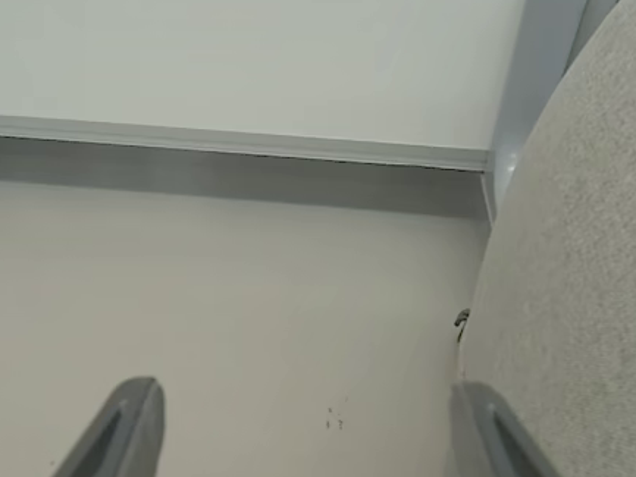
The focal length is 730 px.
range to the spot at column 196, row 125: 25 inches
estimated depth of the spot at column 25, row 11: 23 inches
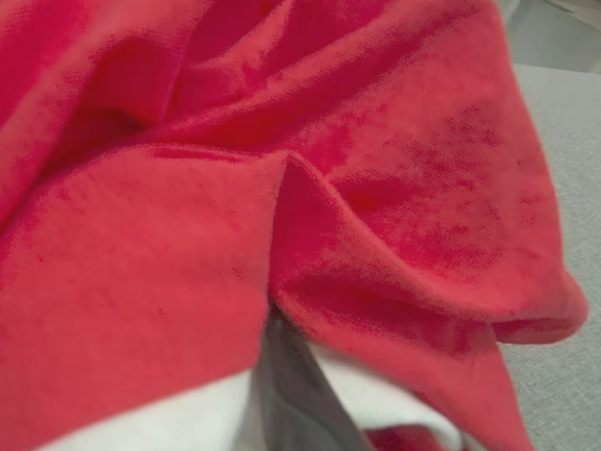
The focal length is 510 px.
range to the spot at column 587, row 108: 19 inches
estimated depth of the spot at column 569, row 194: 13 inches
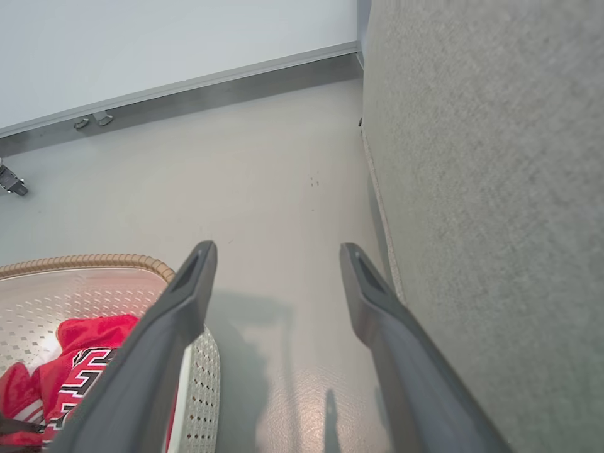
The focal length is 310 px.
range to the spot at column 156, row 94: 23 inches
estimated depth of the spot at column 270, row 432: 12 inches
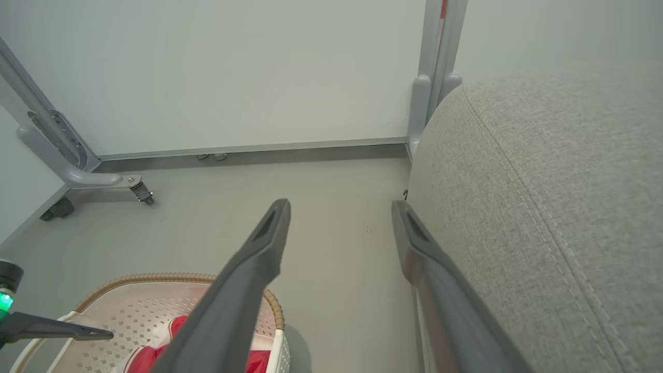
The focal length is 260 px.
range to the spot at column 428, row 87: 22 inches
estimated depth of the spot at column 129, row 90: 24 inches
